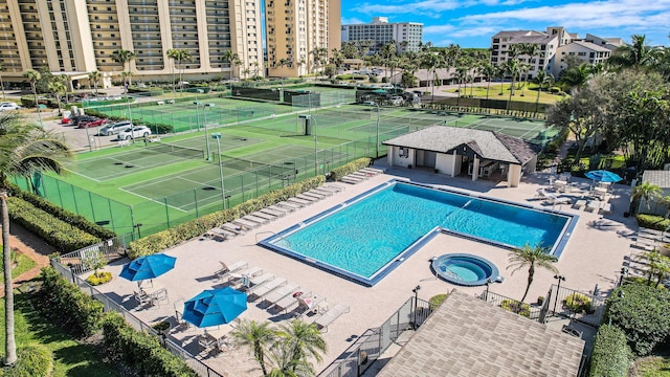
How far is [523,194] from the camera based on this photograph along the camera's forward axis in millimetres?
31109

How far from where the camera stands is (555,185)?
32.4 metres

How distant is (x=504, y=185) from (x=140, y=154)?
32672mm

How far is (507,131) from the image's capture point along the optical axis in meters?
52.5

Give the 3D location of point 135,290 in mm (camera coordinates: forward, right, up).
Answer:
(18906, -8785, -4496)

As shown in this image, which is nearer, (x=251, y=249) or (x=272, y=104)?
(x=251, y=249)

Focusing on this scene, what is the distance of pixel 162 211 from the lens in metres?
26.9

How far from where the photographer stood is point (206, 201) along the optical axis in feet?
92.6

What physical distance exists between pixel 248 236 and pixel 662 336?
18.9 meters

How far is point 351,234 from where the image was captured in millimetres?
25453

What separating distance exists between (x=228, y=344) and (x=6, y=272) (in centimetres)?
708

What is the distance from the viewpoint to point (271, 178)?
31375 mm

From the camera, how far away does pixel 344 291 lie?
1886 centimetres

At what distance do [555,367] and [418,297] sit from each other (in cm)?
716

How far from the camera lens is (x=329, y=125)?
5488cm

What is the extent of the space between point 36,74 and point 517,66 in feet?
261

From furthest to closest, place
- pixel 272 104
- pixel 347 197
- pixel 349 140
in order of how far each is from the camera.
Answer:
pixel 272 104
pixel 349 140
pixel 347 197

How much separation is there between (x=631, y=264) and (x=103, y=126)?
2094 inches

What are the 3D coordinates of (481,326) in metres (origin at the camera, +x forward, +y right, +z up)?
(13.12, 4.46, -4.21)

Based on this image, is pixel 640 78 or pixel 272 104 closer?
pixel 640 78

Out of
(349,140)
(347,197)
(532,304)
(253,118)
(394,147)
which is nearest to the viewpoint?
(532,304)

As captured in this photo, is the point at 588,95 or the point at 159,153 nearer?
the point at 588,95

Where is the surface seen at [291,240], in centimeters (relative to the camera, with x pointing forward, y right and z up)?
(2420, -245, -292)
